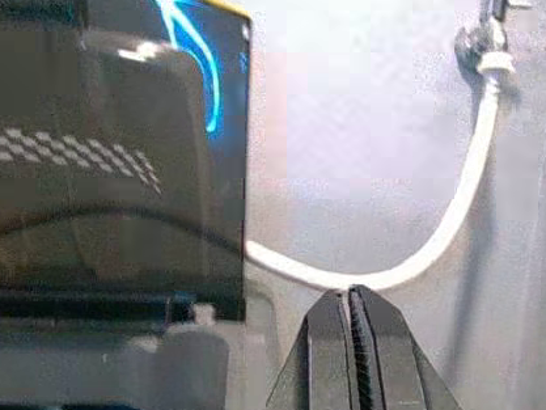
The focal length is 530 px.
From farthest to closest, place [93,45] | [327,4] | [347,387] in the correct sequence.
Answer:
[327,4] > [93,45] > [347,387]

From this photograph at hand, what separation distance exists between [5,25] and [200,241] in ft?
0.782

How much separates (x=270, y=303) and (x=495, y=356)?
1.210 feet

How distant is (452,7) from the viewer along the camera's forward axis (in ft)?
2.065

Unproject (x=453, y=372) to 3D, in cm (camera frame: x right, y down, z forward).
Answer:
(23.5, 21.8, 67.1)

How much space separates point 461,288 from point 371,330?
621mm

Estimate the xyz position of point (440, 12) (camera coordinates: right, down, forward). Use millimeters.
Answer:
(197, -225, 629)

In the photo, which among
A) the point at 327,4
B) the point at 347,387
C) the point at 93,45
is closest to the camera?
the point at 347,387

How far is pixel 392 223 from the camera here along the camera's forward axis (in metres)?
0.648

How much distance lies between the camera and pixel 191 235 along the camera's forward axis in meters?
0.471

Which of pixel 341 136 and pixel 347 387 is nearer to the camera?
pixel 347 387

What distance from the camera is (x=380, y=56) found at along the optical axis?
63.1 cm

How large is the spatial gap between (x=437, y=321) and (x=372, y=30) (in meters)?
0.365

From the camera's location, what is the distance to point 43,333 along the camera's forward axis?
0.452m

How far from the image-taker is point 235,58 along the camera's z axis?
459 millimetres

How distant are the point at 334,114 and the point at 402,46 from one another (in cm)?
11.3

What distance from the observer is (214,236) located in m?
0.471

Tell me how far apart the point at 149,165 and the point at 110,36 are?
0.111 meters

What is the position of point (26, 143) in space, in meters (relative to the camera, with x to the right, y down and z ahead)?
(-0.210, -0.052, 0.462)

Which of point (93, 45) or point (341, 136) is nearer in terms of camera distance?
point (93, 45)

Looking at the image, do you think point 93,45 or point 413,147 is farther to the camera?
point 413,147

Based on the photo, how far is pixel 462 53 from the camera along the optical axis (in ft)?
2.065

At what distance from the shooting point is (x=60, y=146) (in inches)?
18.22
